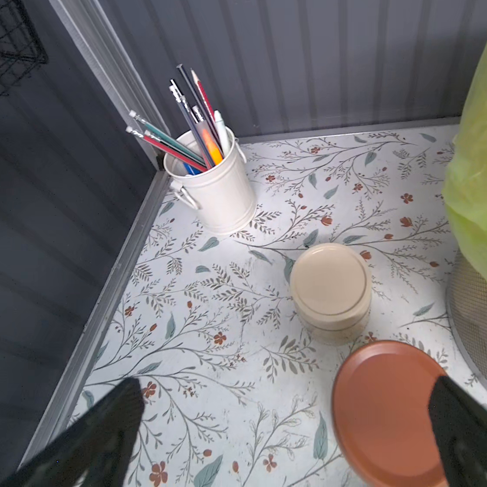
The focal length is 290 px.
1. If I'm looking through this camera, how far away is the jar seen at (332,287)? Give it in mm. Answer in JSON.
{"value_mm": 277}
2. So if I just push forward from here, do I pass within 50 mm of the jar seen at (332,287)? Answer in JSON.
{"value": false}
